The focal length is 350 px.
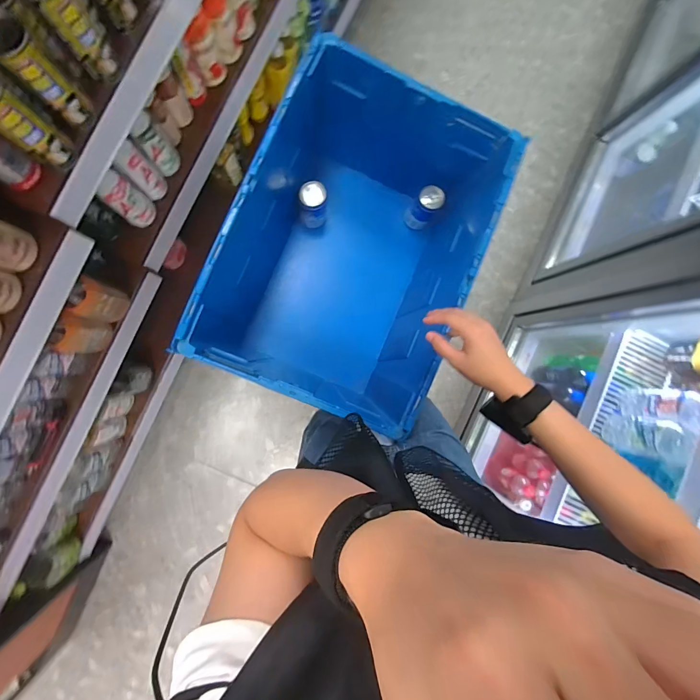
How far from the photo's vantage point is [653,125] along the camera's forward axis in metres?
1.114

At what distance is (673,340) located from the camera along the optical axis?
885mm

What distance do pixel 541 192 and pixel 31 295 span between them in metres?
1.592

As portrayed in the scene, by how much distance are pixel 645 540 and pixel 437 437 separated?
0.364 meters

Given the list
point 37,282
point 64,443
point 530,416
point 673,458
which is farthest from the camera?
point 64,443

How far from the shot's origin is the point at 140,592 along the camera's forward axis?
50.11 inches

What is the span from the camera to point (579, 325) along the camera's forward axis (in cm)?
110.9

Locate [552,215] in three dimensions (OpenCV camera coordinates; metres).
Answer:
(0.751, -0.497, 1.299)

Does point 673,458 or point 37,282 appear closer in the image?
point 37,282

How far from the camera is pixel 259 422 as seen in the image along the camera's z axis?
1.276 m

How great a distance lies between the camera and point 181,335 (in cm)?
54.2

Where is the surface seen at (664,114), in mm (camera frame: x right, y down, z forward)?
(973, -727, 1083)

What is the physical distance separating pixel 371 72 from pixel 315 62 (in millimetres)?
101

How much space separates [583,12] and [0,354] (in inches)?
83.63

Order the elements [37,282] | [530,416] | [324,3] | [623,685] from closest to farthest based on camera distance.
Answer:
[623,685]
[530,416]
[37,282]
[324,3]

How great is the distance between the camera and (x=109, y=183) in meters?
0.662

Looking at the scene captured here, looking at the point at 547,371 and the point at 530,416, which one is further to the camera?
the point at 547,371

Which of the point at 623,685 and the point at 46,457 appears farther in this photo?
the point at 46,457

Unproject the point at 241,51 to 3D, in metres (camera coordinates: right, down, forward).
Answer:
(-0.253, -0.700, 0.821)

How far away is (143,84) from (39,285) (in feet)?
1.234

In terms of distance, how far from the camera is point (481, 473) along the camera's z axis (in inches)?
44.08

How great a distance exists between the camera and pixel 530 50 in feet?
4.942

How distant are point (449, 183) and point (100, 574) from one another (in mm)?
1614
